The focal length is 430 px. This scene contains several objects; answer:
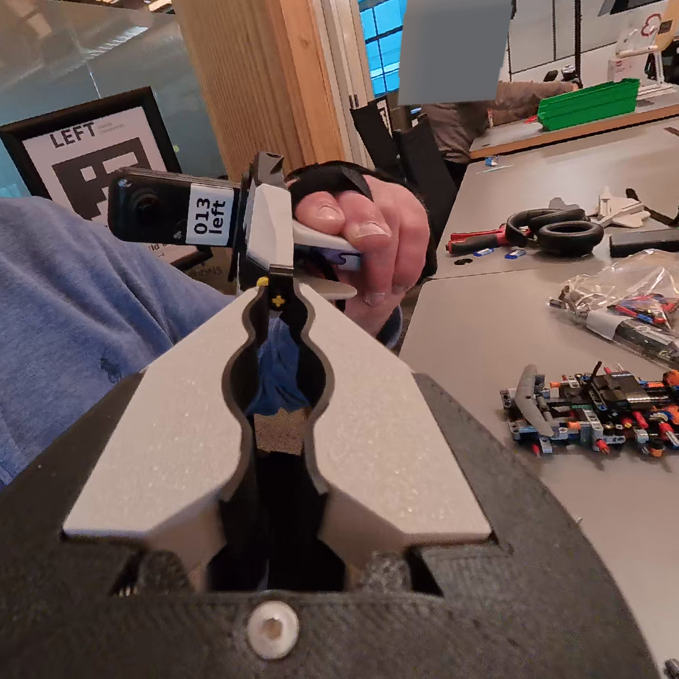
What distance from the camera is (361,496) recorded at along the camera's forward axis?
71mm

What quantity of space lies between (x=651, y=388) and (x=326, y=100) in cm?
65.9

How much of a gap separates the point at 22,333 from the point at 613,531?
46.9 centimetres

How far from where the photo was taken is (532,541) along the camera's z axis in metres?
0.068

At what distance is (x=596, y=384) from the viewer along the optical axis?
46.4 cm

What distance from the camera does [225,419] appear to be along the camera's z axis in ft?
0.263

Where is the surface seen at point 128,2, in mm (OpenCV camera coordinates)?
(-1780, -2818, 3332)

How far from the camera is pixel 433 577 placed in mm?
62

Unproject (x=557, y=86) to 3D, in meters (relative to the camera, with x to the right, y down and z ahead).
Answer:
(0.996, -1.198, 2.197)

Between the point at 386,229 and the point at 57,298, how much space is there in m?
0.273

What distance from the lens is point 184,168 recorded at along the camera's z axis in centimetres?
304.7

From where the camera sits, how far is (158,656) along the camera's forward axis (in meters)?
0.045

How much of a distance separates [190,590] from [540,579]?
0.046m

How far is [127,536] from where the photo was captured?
0.196 feet

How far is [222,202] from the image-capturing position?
27.9cm

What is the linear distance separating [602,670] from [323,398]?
0.177ft

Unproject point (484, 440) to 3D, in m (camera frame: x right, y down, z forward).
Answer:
(0.025, 0.018, 0.084)
